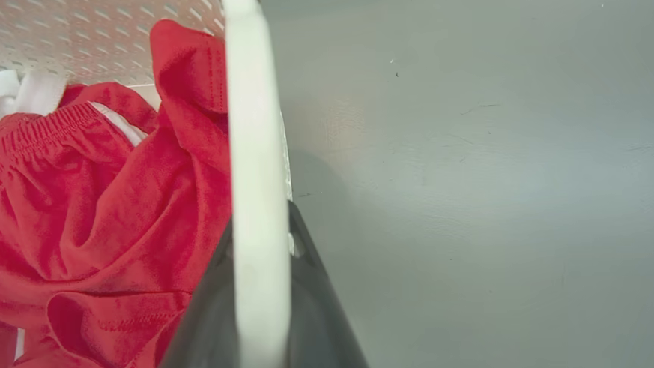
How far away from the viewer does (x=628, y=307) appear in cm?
20.4

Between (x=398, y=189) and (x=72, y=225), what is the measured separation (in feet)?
0.571

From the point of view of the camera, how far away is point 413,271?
218 millimetres

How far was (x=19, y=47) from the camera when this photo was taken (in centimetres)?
18.5

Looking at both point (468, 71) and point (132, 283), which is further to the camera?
point (468, 71)

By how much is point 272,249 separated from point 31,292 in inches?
6.98

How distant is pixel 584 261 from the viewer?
0.208 meters

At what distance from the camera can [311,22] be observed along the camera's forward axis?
236mm

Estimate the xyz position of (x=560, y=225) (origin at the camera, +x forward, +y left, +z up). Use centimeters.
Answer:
(21.2, -12.5, -2.3)

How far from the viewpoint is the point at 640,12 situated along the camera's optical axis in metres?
0.217

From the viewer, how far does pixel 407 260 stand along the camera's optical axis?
219 mm

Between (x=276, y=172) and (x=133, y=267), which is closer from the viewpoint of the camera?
(x=276, y=172)

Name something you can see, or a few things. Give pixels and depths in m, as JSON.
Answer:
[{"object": "red clothes", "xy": [85, 217], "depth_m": 0.166}]

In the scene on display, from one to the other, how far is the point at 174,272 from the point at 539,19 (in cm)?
24.2

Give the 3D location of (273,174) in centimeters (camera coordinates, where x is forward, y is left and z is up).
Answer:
(7.4, 1.1, 0.2)

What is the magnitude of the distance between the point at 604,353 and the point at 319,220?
0.165m

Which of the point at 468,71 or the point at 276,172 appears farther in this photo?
the point at 468,71

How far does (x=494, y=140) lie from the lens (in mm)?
221
